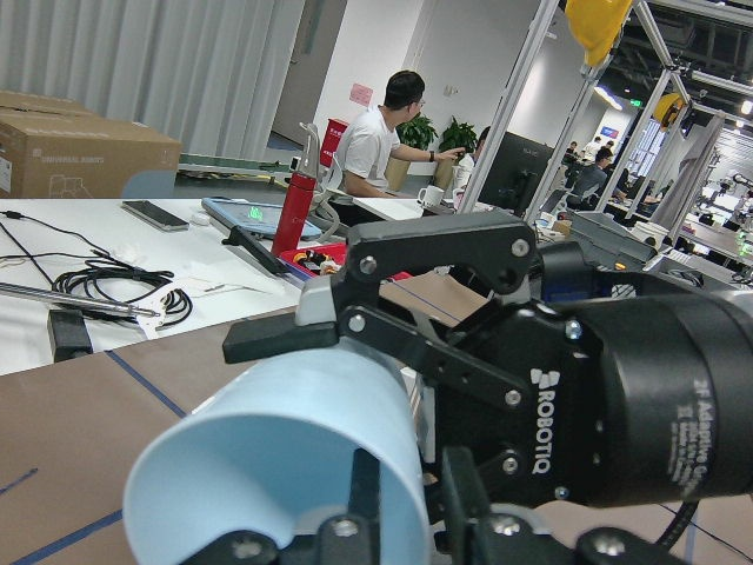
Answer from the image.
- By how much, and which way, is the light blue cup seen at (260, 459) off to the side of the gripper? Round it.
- Looks like 2 inches to the left.
